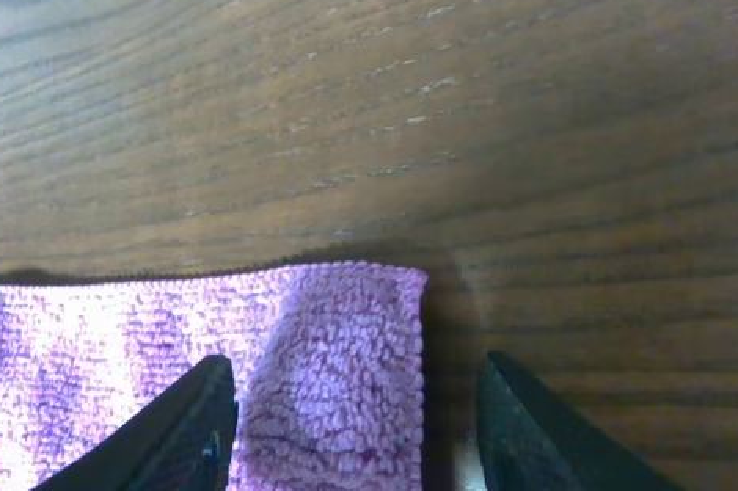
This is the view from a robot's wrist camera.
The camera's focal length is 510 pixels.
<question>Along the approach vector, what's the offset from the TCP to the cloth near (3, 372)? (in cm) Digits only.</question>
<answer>5.6</answer>
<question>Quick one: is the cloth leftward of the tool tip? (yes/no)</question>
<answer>yes</answer>
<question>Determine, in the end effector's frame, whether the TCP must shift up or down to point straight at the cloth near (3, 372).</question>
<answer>down</answer>
